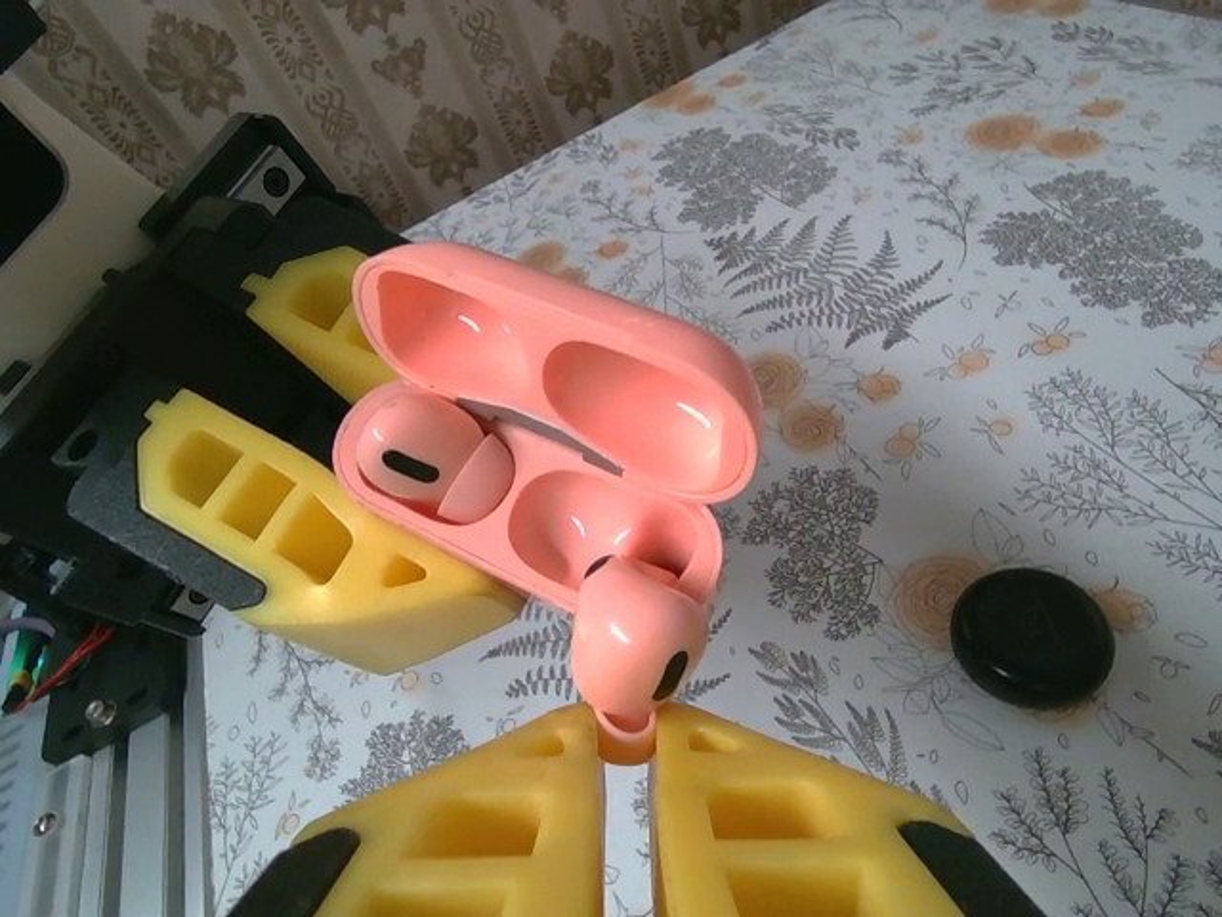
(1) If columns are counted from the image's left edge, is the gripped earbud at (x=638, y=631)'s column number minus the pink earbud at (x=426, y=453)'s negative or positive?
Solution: Positive.
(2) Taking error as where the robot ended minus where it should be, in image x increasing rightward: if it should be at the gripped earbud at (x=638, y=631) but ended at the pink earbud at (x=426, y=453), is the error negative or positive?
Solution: Negative.
